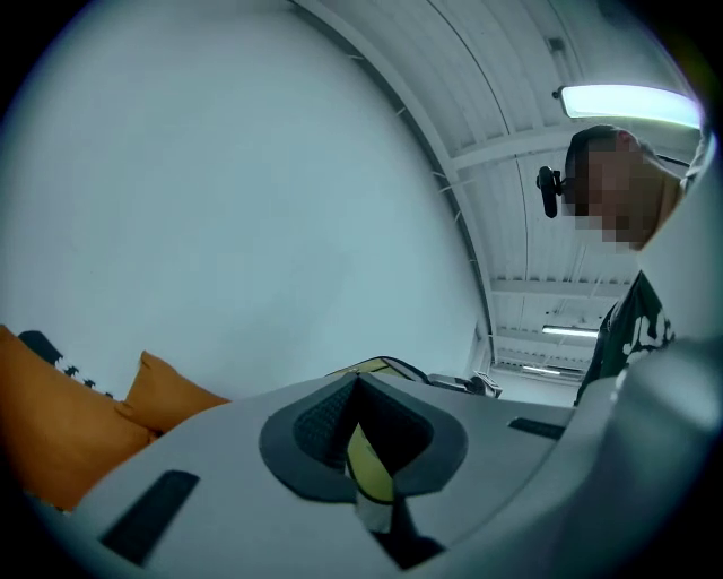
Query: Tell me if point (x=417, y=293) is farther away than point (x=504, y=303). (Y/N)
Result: N.
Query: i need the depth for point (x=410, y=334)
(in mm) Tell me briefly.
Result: Estimated at 902 millimeters.
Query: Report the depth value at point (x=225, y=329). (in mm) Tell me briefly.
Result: 362 millimeters or so.
